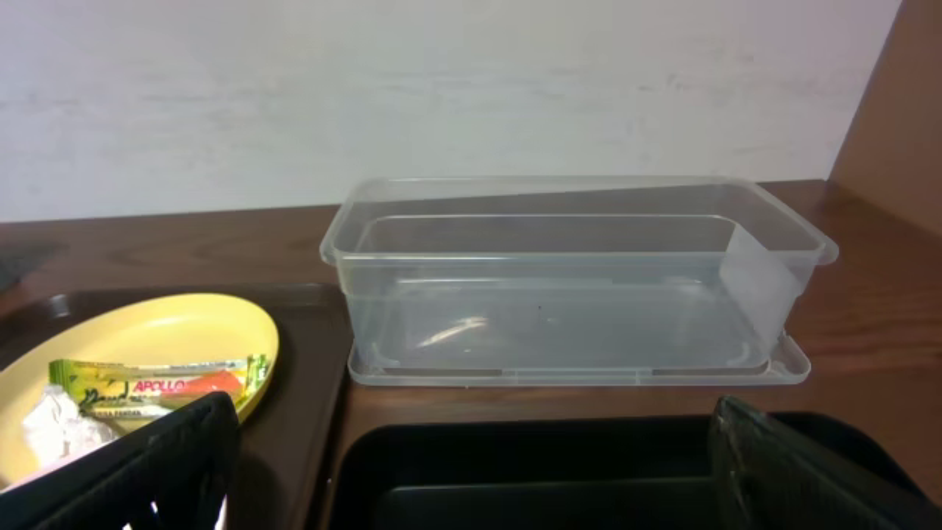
[INFO] Fingers up or down in cam image for the black tray at (599, 473): Down.
[INFO] end effector advance needed to reach the black tray at (599, 473): 4.7 inches.
[INFO] the black tray at (599, 473) L/R of the fingertips: Right.
